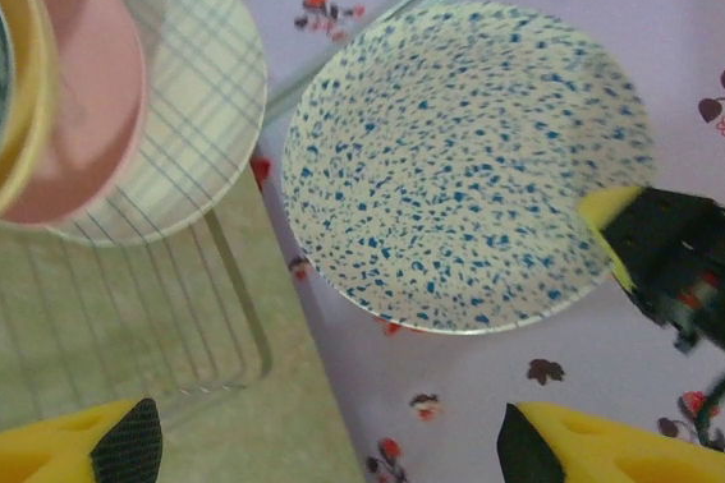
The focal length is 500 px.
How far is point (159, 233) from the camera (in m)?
0.399
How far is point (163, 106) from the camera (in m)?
0.413
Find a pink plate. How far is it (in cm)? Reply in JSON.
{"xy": [104, 78], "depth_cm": 36.6}
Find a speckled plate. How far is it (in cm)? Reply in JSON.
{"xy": [450, 138], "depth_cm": 36.8}
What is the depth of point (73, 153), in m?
0.379
